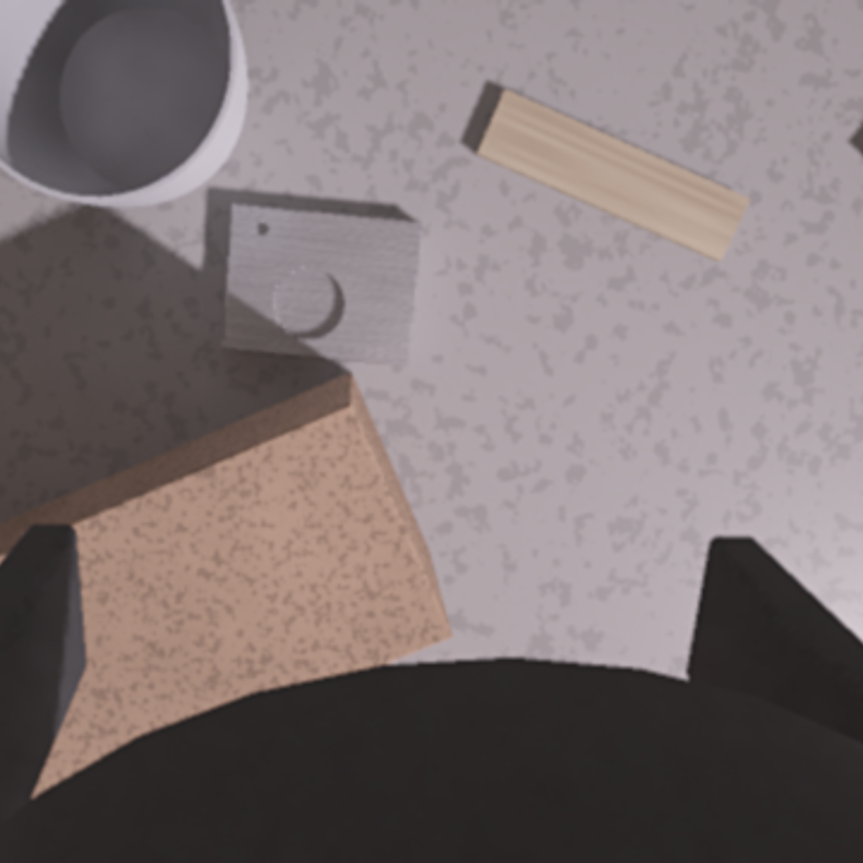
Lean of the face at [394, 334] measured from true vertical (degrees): 90°
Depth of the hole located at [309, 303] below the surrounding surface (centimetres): 0.4 cm
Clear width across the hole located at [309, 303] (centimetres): 2.6 cm
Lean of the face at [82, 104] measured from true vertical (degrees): 90°
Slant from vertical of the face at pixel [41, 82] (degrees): 10°
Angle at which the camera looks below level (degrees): 80°
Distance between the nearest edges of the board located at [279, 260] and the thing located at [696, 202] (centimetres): 3.1 cm
